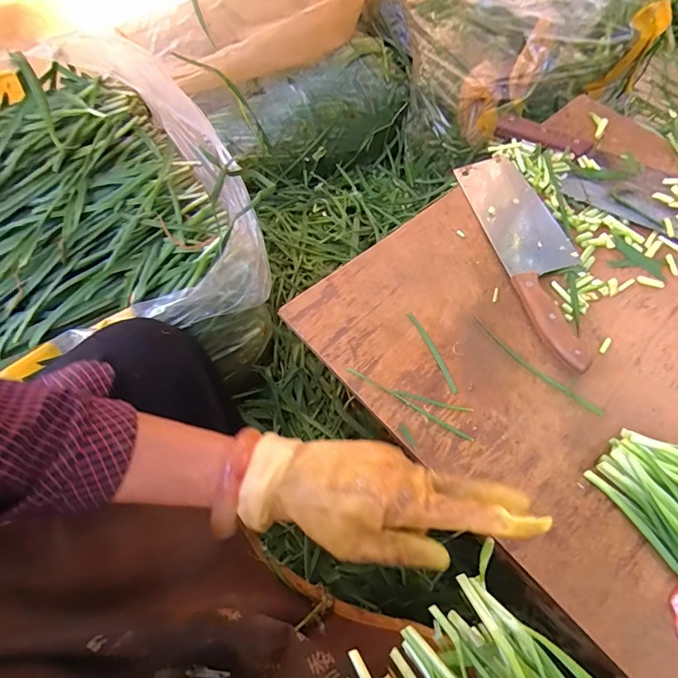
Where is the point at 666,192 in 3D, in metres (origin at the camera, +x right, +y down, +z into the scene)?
(0.390, -0.175, 0.521)

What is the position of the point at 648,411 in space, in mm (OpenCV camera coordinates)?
(285, 67, 403)

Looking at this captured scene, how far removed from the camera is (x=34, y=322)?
43.7cm

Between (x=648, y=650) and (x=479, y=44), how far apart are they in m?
0.85

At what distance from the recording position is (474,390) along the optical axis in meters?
0.41

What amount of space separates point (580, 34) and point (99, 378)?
2.616 ft

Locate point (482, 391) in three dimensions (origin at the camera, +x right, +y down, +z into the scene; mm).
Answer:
(135, 50, 412)

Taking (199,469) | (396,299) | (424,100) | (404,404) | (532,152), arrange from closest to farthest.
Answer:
1. (199,469)
2. (404,404)
3. (396,299)
4. (532,152)
5. (424,100)

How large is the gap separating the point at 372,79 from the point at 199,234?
24.89 inches

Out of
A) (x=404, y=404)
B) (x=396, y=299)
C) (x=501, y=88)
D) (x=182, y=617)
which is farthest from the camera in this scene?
(x=501, y=88)

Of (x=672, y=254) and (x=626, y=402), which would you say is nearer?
(x=626, y=402)

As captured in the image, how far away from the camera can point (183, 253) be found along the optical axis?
0.44m

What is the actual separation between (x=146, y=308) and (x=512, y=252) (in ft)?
1.28

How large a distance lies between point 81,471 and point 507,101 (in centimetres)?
78.8

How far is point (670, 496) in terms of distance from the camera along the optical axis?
336 mm

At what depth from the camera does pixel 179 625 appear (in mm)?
315

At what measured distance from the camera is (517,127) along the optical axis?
0.56 m

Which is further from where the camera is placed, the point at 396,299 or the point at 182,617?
the point at 396,299

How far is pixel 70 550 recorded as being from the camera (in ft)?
1.04

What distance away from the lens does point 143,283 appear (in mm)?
444

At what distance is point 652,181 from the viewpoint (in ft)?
1.74

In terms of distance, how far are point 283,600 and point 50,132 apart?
0.53m

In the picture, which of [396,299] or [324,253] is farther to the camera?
[324,253]
